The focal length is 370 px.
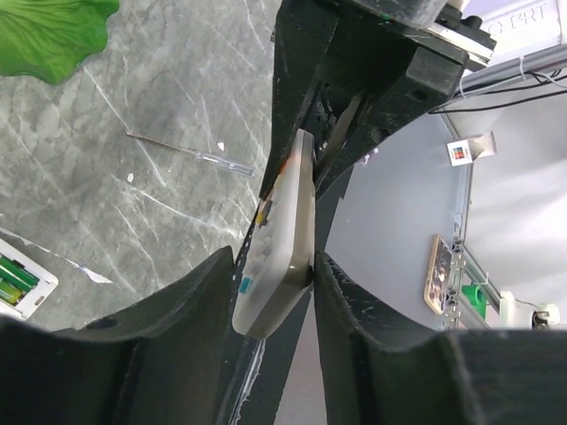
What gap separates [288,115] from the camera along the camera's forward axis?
0.574ft

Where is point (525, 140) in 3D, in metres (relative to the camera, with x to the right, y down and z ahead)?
(0.536, -0.159, 0.806)

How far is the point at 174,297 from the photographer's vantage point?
0.094 m

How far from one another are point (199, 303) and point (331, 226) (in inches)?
16.59

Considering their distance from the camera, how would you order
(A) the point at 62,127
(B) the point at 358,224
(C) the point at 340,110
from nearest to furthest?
1. (A) the point at 62,127
2. (C) the point at 340,110
3. (B) the point at 358,224

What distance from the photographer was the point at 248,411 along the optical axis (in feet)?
1.220

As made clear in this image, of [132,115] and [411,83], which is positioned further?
[132,115]

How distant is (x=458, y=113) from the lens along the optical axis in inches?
33.48

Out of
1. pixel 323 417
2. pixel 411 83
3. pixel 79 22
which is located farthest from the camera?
pixel 323 417

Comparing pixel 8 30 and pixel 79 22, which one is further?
pixel 79 22

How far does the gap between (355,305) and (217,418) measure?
319 millimetres

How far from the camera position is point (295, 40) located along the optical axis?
13.6 cm

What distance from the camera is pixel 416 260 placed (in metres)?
0.672

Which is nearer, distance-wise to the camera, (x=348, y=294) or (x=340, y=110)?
(x=348, y=294)

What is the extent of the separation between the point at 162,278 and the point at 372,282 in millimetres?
338

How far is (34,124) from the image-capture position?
0.901ft

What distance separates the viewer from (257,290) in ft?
0.467

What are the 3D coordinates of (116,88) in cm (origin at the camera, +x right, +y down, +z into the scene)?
(-14.5, -10.8, 32.2)

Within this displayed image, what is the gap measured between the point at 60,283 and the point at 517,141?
901 mm

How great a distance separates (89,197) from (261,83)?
24.7 cm

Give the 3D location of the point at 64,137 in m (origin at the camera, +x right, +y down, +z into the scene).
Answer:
(-0.170, -0.058, 0.288)

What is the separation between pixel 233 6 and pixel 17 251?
348 millimetres

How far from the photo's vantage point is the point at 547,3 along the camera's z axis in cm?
54.2
